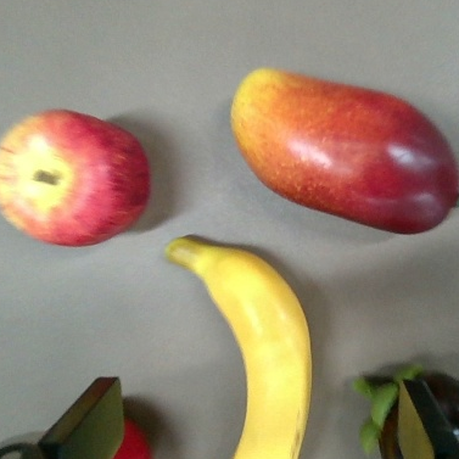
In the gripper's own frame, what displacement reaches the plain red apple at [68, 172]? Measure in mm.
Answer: Move the gripper 94 mm to the left, 82 mm up and 64 mm forward.
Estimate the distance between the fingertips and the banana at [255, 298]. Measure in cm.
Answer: About 8.8 cm.
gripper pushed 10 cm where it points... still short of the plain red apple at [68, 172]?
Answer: no
